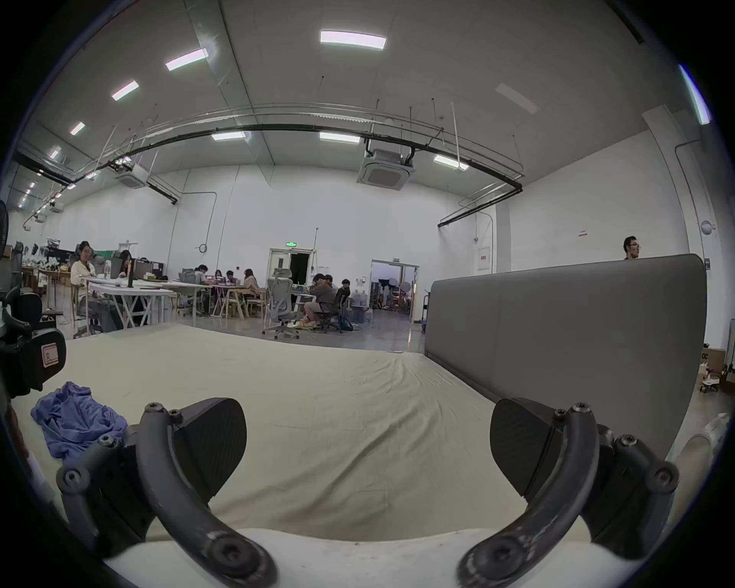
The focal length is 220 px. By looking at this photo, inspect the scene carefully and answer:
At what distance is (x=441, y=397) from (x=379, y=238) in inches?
275.83

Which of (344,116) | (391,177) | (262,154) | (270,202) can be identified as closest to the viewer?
(344,116)

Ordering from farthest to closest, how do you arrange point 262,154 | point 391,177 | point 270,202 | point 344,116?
point 270,202, point 262,154, point 391,177, point 344,116

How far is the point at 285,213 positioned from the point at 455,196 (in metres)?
6.55

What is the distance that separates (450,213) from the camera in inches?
306.80

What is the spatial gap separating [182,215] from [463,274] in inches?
439.47

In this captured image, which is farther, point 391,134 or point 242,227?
point 242,227

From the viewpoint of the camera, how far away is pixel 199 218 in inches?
239.28

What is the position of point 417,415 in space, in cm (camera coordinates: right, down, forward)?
(15.6, 38.3, 60.5)

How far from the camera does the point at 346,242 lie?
7.15m

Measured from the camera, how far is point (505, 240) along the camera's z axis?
683.2 cm

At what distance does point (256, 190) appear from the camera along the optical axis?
21.367 feet

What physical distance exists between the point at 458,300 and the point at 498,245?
7309 mm

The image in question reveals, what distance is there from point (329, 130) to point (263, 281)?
5.11 meters

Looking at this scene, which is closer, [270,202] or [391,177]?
[391,177]

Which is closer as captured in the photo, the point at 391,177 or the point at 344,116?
the point at 344,116

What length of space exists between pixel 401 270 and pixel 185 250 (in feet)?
26.66

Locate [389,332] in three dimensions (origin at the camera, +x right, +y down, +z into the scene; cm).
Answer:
(56.7, 96.6, 541.0)

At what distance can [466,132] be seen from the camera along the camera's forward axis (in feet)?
13.84

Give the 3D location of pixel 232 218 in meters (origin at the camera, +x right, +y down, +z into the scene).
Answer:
(-4.690, -2.644, 6.362)

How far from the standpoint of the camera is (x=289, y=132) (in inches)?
195.89

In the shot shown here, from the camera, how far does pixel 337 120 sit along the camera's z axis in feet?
14.23

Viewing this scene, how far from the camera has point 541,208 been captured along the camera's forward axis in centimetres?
530.9
